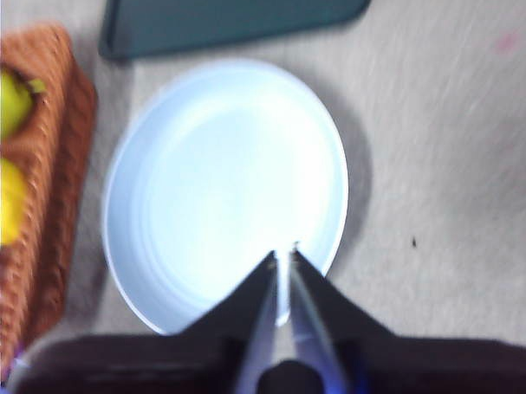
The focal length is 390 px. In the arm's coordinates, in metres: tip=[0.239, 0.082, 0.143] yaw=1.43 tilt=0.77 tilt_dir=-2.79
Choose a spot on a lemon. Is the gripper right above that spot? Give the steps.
Lemon: pixel (14, 186)
Where the gripper would land: (374, 291)
Gap right in the image ≈ -0.303 m
Gap up in the image ≈ 0.089 m
Image right, in the arm's axes = (cos(yaw), sin(yaw)) = (cos(1.43), sin(1.43)) = (0.140, 0.990)
Image up, in the arm's axes = (-sin(yaw), cos(yaw)) = (-0.990, 0.140)
Move = gap right × image right + gap up × image up = -0.303 × (0.140, 0.990) + 0.089 × (-0.990, 0.140) = (-0.131, -0.288) m
Goal = tip + move = (0.239, 0.082) + (-0.131, -0.288) = (0.108, -0.206) m
Length of the move = √((-0.131)² + (-0.288)²) = 0.316 m
Lined up (within 0.02 m)? 0.316 ≥ 0.02, so no
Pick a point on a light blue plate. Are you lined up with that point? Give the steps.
Light blue plate: pixel (228, 173)
Where the gripper would land: (374, 291)
Gap right in the image ≈ -0.104 m
Gap up in the image ≈ 0.087 m
Image right, in the arm's axes = (cos(yaw), sin(yaw)) = (cos(1.43), sin(1.43)) = (0.140, 0.990)
Image up, in the arm's axes = (-sin(yaw), cos(yaw)) = (-0.990, 0.140)
Move = gap right × image right + gap up × image up = -0.104 × (0.140, 0.990) + 0.087 × (-0.990, 0.140) = (-0.101, -0.091) m
Goal = tip + move = (0.239, 0.082) + (-0.101, -0.091) = (0.138, -0.009) m
Length of the move = √((-0.101)² + (-0.091)²) = 0.136 m
Lined up (within 0.02 m)? 0.136 ≥ 0.02, so no
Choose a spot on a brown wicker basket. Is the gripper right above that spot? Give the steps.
Brown wicker basket: pixel (48, 149)
Where the gripper would land: (374, 291)
Gap right in the image ≈ -0.229 m
Gap up in the image ≈ 0.104 m
Image right, in the arm's axes = (cos(yaw), sin(yaw)) = (cos(1.43), sin(1.43)) = (0.140, 0.990)
Image up, in the arm's axes = (-sin(yaw), cos(yaw)) = (-0.990, 0.140)
Move = gap right × image right + gap up × image up = -0.229 × (0.140, 0.990) + 0.104 × (-0.990, 0.140) = (-0.135, -0.212) m
Goal = tip + move = (0.239, 0.082) + (-0.135, -0.212) = (0.104, -0.130) m
Length of the move = √((-0.135)² + (-0.212)²) = 0.251 m
Lined up (within 0.02 m)? 0.251 ≥ 0.02, so no
